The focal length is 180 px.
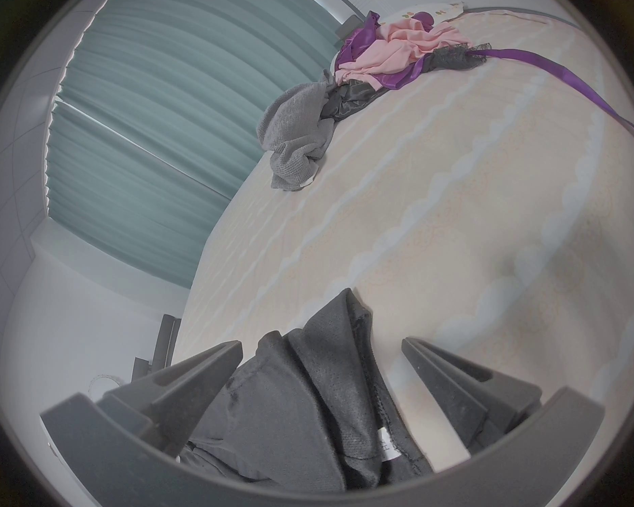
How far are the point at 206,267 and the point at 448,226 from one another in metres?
0.842

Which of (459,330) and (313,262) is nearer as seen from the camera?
(459,330)

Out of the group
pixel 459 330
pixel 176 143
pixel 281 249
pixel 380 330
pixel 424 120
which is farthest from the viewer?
pixel 176 143

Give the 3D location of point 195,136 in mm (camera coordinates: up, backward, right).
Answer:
(934, -1060, -969)

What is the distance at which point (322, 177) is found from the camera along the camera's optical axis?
0.244 m

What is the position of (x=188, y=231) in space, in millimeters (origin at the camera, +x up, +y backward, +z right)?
(244, -1623, -1386)

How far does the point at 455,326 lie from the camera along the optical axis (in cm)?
7.1

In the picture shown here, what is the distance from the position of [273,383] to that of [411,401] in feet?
0.386

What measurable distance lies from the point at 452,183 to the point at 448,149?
0.040 metres

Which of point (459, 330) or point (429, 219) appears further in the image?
point (429, 219)

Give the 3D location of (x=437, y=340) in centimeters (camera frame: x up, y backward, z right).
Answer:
(-4.5, -7.5, 6.3)

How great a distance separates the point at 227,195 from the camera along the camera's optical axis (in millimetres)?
1472

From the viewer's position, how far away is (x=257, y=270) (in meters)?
0.268

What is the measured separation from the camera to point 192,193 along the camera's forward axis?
1374 millimetres

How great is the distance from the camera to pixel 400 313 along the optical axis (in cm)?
9.6

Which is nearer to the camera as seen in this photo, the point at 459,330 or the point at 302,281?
the point at 459,330

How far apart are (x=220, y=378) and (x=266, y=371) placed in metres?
0.098

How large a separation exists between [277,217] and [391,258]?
229 millimetres

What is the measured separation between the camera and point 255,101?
1.011 metres

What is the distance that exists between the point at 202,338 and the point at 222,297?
5.33 inches

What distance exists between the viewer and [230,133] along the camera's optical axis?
1.128 meters

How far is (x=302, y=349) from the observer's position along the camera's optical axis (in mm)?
126

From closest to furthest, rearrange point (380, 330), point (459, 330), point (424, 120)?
point (459, 330)
point (380, 330)
point (424, 120)
